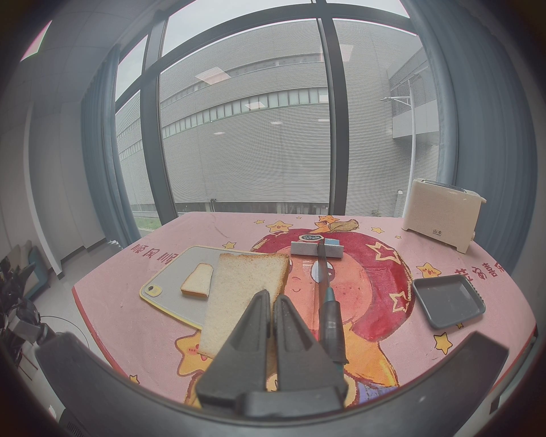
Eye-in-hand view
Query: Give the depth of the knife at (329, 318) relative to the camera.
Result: In this image, the depth of the knife at (329, 318) is roughly 122 mm.
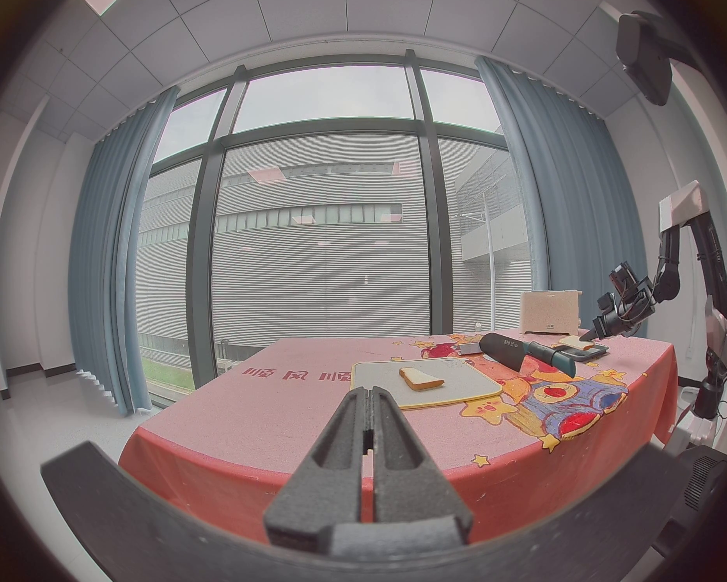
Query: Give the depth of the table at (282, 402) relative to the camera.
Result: In this image, the depth of the table at (282, 402) is roughly 281 mm.
